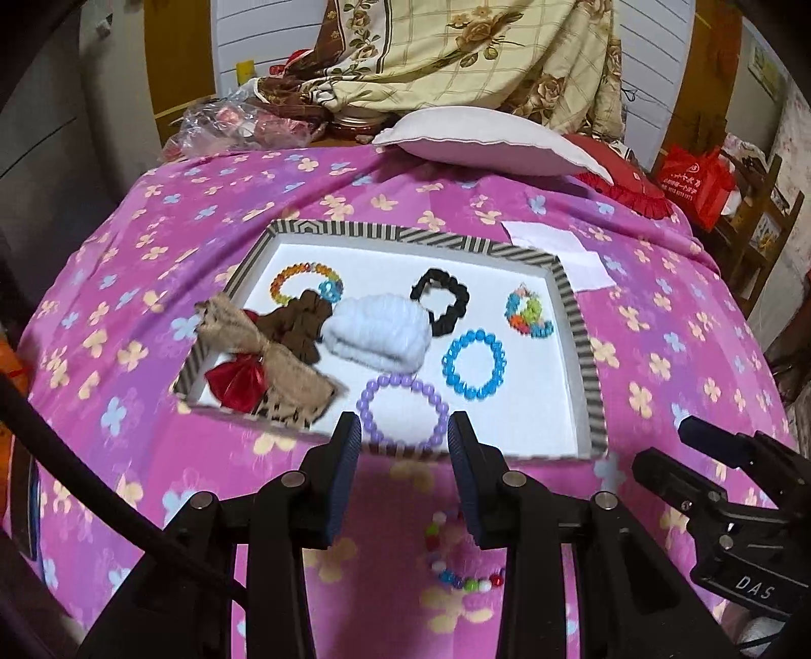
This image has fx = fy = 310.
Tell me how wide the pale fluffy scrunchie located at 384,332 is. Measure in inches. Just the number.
3.2
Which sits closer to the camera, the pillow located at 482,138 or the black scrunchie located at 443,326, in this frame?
black scrunchie
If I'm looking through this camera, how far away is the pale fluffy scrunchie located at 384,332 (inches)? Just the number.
9.2
